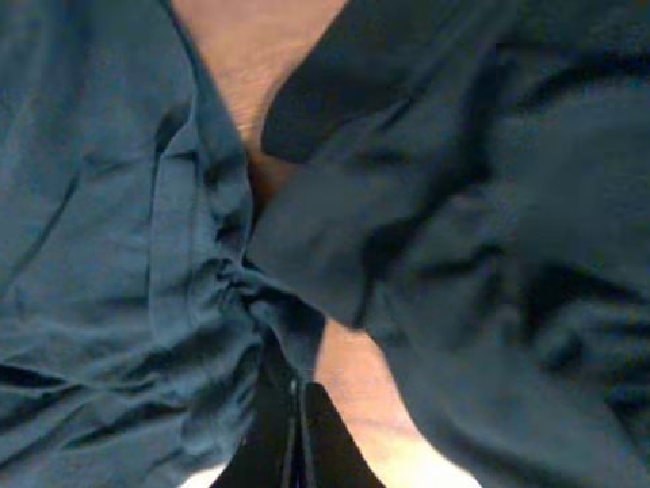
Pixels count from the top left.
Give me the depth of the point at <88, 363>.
26.9 cm
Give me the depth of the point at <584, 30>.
20.9 cm
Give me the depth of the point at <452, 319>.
23.5 cm
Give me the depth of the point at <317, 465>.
6.0 cm
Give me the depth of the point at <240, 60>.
24.9 cm
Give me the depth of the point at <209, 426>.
26.1 cm
